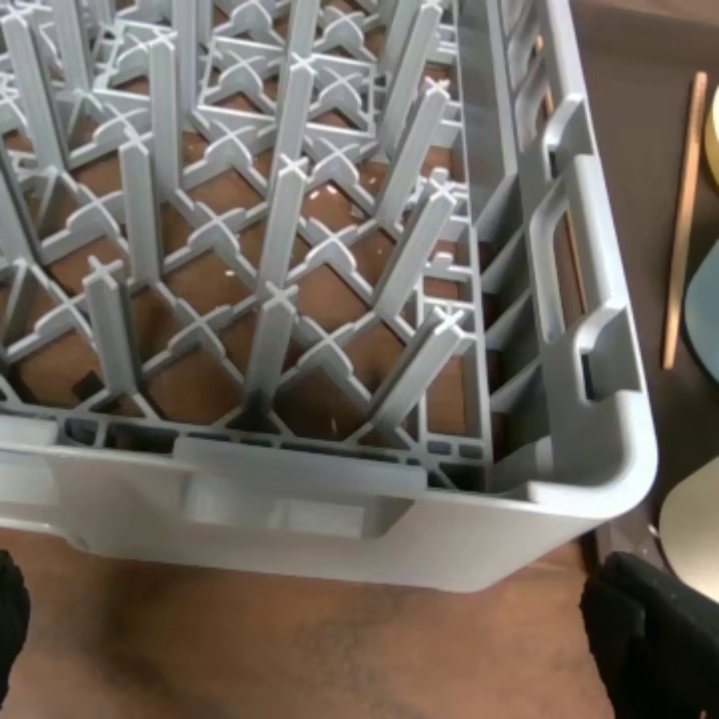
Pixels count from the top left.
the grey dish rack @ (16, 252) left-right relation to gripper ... left
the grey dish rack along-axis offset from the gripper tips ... 18.5 cm
